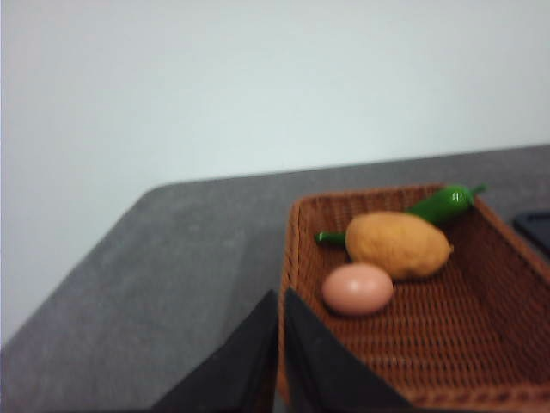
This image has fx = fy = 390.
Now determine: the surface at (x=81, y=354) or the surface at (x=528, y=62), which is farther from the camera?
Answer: The surface at (x=528, y=62)
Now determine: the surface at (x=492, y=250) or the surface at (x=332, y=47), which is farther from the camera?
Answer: The surface at (x=332, y=47)
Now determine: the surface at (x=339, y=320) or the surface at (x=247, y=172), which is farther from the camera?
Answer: The surface at (x=247, y=172)
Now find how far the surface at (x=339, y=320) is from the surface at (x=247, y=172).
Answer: 46.1 centimeters
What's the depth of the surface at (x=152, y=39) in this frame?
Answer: 65.6 centimeters
